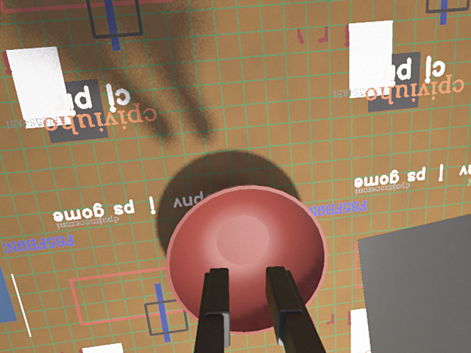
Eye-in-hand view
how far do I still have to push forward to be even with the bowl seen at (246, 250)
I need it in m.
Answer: 0.139 m ahead.
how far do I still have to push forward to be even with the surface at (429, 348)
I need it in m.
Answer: 0.150 m ahead.
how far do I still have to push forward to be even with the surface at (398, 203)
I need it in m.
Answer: 0.150 m ahead.
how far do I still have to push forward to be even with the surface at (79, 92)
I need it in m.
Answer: 0.140 m ahead.
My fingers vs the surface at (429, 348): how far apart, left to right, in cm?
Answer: About 25.4 cm to the right, I think.
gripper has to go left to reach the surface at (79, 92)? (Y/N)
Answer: Y
